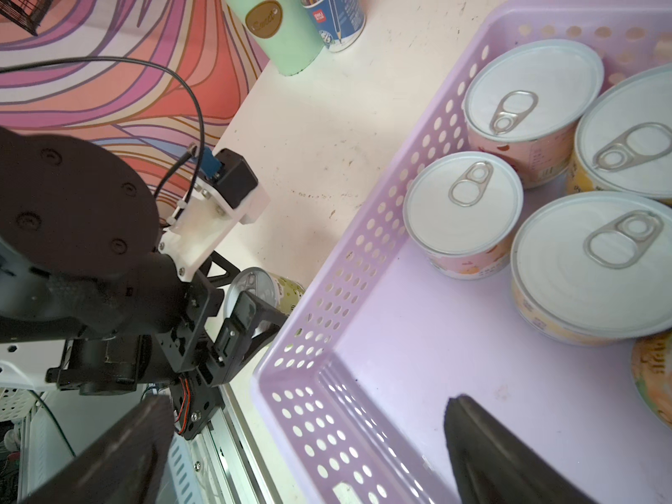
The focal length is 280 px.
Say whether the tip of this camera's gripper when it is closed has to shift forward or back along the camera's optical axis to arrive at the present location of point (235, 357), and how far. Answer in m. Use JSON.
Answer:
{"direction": "forward", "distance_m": 0.112}

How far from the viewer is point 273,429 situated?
206 mm

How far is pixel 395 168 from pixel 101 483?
8.94 inches

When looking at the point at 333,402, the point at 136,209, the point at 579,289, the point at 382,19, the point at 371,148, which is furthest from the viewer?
the point at 382,19

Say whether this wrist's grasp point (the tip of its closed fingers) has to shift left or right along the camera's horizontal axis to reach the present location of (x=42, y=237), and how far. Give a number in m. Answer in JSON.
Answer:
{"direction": "left", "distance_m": 0.101}

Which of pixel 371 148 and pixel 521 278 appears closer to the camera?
pixel 521 278

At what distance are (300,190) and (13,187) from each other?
0.30 meters

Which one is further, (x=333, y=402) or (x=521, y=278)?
(x=333, y=402)

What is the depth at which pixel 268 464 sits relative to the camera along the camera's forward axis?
29.0cm

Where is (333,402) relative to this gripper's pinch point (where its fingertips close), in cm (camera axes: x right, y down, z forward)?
(0.4, 8.3, 17.2)

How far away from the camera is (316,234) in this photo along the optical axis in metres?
0.35

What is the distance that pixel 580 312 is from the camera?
16.4 cm

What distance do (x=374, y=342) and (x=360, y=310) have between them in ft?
0.10

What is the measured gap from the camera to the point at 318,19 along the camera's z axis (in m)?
0.39

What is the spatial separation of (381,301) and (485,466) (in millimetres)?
204

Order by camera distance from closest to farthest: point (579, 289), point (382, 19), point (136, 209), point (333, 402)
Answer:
point (136, 209) → point (579, 289) → point (333, 402) → point (382, 19)

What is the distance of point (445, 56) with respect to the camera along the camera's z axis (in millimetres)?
330

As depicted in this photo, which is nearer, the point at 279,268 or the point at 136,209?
the point at 136,209

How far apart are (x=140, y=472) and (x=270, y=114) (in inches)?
18.86

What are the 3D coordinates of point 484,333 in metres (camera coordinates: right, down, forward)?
(0.116, 0.060, 0.234)

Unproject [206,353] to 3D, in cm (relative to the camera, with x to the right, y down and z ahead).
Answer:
(-10.1, 7.3, 21.0)

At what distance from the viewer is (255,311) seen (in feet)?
0.67

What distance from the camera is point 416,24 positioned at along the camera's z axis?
0.36m

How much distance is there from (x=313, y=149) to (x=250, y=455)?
14.03 inches

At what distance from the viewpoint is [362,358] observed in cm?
27.4

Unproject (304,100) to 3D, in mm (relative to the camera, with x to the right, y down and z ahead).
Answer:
(-51, -219, 433)

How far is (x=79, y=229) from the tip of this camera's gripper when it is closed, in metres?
0.11
